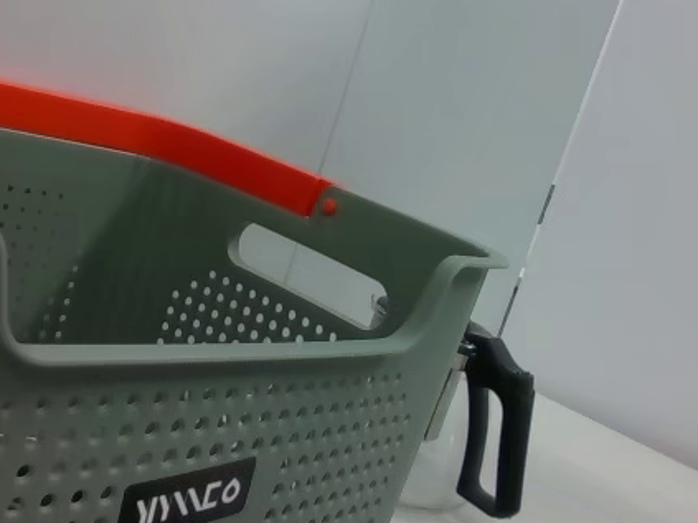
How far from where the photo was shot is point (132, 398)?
0.973 ft

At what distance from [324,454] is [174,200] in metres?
0.241

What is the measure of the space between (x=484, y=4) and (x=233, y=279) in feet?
1.312

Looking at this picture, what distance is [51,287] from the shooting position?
56.5cm

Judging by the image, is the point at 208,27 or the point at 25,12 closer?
the point at 25,12

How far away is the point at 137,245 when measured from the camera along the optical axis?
1.916 feet

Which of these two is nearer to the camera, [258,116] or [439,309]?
[439,309]

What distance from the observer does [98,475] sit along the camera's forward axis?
29.8 centimetres

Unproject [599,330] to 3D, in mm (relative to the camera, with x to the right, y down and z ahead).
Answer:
(248, 69, 1013)

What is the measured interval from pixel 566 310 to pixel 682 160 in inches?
7.25

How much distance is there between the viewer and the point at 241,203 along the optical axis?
565 mm

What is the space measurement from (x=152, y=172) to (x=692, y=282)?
0.586 m

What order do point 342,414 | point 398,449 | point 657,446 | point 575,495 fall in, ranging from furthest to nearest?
point 657,446 → point 575,495 → point 398,449 → point 342,414

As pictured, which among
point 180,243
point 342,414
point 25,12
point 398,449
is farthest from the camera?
point 180,243

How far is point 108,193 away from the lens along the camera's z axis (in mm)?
570

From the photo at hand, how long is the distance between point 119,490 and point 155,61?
1.136 feet

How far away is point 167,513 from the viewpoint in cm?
32.6

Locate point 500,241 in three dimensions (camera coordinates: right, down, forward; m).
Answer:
(0.151, -0.020, 1.010)

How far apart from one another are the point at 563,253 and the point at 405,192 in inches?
10.20

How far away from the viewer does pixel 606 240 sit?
1012 mm

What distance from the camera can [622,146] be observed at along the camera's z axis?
1004 mm

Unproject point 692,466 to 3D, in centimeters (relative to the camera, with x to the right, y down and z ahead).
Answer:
(31.9, 19.1, 96.3)

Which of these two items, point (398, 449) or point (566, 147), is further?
point (566, 147)
